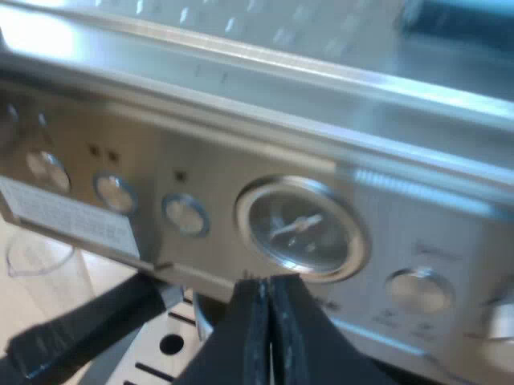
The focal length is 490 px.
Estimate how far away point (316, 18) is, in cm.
17.8
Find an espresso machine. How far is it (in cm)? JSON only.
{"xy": [210, 144], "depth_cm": 15.2}
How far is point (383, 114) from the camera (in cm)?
13.6
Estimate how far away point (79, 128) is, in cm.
17.0
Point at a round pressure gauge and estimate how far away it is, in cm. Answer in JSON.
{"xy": [291, 220], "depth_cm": 16.5}
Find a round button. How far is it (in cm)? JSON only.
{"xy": [422, 292], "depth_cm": 16.1}
